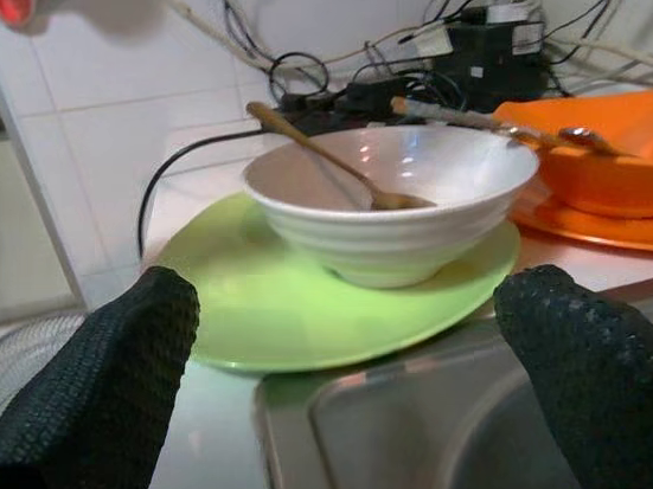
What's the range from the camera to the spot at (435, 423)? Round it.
19 cm
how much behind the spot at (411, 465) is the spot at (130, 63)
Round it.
56 cm
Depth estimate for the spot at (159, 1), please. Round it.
70 cm
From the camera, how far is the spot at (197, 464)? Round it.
17 cm
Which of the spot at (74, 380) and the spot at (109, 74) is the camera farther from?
the spot at (109, 74)
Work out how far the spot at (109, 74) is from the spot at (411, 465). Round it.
76 cm
